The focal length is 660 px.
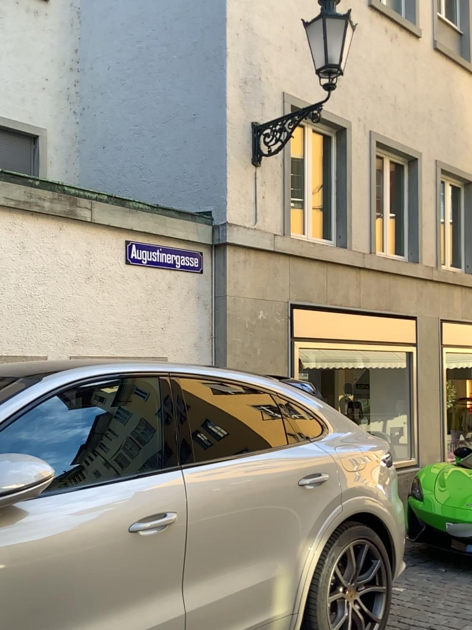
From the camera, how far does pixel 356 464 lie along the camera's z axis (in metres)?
3.63

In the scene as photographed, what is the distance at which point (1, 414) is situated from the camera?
2380mm

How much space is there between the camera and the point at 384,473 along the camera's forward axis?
12.9 ft

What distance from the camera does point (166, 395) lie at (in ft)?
9.81

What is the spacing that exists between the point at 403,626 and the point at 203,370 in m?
2.12

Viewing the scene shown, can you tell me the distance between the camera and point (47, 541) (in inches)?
88.5

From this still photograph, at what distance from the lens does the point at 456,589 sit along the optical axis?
183 inches

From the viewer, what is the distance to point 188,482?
109 inches

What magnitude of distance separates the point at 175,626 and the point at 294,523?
82 centimetres

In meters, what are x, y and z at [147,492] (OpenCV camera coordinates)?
(-0.35, 0.70, 2.62)

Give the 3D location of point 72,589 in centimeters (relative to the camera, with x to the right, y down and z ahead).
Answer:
(-58, 96, 230)

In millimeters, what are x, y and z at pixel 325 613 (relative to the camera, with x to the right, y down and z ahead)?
(457, 1526, 3331)

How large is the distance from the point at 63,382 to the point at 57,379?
1.1 inches

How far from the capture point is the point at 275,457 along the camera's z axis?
10.6 ft

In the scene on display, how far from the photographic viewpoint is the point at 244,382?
3397mm
